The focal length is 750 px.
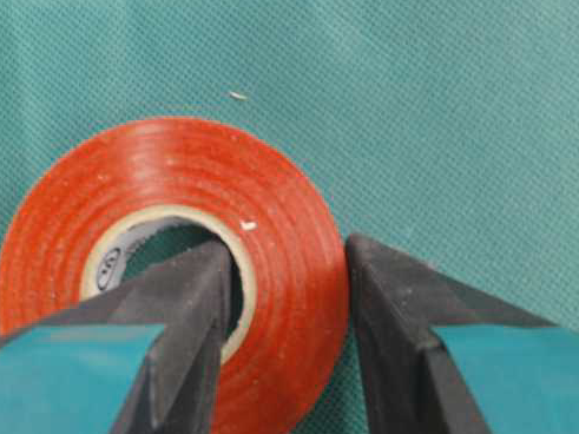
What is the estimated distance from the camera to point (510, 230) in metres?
0.166

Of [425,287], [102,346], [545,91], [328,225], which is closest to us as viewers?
[102,346]

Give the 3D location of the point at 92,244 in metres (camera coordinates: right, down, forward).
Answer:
(-0.040, 0.006, 0.150)

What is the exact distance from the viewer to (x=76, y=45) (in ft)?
0.585

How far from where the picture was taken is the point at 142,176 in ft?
0.496

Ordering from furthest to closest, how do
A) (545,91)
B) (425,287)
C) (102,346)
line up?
(545,91), (425,287), (102,346)

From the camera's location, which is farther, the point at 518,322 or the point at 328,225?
the point at 328,225

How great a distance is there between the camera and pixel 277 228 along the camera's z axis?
14.8cm

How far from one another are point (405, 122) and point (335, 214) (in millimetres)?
26

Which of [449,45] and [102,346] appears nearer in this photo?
[102,346]

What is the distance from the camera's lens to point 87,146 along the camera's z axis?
0.152 metres

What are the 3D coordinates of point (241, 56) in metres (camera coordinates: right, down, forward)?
(-0.011, -0.038, 0.175)

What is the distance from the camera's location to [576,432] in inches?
3.39

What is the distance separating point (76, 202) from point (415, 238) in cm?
7.4

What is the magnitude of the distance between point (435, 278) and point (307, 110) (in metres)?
0.060

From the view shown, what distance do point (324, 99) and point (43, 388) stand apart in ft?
0.336

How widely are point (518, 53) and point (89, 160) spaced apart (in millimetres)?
98

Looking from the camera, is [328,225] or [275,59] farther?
[275,59]

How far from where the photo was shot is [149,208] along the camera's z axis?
0.151m

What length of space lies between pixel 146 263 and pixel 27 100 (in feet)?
0.162

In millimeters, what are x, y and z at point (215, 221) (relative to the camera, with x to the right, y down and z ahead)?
(-15, 1, 149)

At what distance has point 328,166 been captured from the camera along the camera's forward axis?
171 millimetres

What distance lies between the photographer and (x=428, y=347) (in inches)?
3.97
